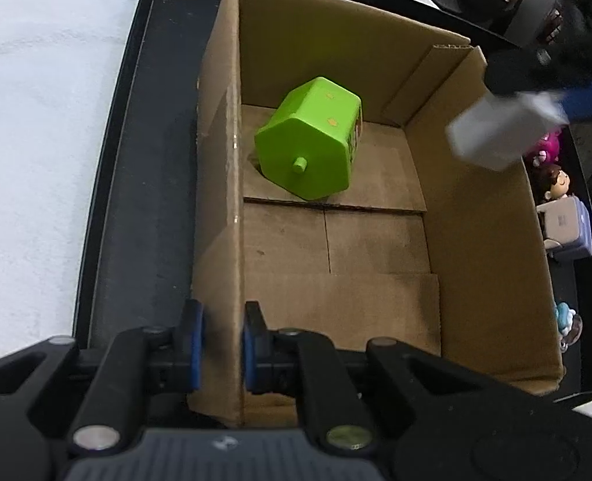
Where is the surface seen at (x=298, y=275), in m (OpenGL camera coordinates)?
(0.001, -0.018, -0.230)

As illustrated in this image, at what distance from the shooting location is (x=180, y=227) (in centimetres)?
22.5

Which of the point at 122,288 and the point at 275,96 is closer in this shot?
the point at 122,288

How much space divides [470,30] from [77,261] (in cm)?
38.4

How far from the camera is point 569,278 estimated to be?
337 mm

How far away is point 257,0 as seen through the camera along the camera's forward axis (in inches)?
7.31

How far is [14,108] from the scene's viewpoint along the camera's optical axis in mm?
217

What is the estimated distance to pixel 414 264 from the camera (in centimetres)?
26.1

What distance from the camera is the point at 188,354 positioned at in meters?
0.098

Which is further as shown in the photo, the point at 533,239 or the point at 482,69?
the point at 482,69

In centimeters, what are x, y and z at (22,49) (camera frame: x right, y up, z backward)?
(-18.5, 13.2, -23.3)

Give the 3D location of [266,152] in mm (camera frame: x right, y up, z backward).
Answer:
(-15, 47, -227)

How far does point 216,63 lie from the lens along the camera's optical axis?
0.175m

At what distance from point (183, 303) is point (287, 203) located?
0.081 m

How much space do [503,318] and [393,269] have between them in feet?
0.250

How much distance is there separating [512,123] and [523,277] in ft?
0.249

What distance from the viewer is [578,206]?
0.300 meters

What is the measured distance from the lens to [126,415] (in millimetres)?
62

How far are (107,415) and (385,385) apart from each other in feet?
0.174

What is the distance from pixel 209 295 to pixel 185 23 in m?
0.227
